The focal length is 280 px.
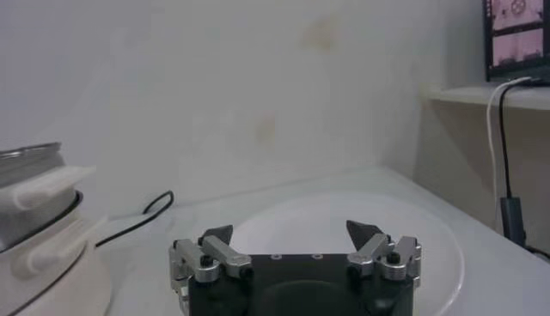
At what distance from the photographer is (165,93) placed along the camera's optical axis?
1.959 feet

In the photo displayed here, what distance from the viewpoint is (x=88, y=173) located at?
0.312m

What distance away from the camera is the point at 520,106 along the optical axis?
451 millimetres

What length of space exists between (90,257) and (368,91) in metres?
0.609

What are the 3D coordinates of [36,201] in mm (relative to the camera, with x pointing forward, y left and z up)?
(250, 215, -34)

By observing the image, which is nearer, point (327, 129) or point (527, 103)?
point (527, 103)

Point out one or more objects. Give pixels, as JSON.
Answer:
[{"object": "flat white plate", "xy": [345, 215]}, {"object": "black cord", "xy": [150, 219]}]

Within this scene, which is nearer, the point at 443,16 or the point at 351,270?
the point at 351,270

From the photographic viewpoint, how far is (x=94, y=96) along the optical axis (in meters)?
0.587

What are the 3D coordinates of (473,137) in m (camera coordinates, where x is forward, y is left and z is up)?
(0.724, -0.506, 0.066)

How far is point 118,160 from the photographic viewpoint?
624mm

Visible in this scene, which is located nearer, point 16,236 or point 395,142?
point 16,236

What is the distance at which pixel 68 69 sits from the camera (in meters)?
0.567

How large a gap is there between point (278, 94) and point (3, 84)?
0.562 metres

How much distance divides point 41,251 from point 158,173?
1.269ft

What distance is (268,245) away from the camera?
1.458 feet

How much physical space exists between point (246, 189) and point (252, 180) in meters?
0.026

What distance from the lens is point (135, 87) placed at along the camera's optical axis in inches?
23.14
